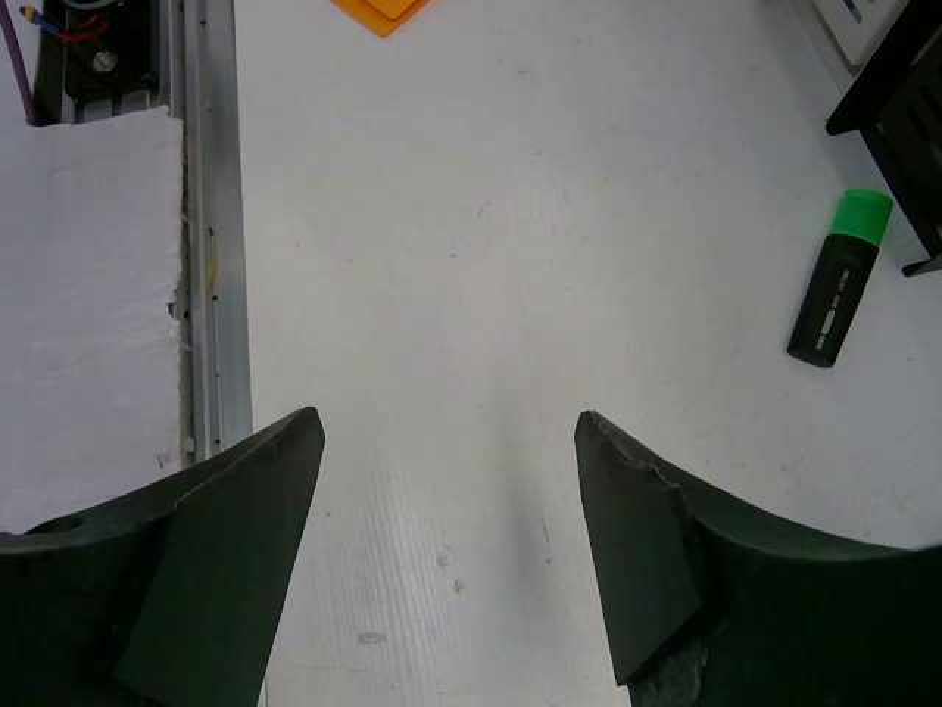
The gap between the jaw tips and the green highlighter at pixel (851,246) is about 279 millimeters.
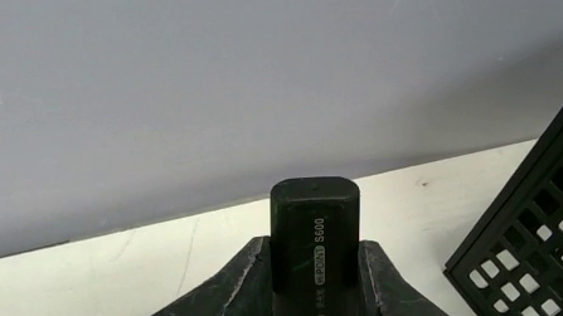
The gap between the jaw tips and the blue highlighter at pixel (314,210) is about 21 millimeters.
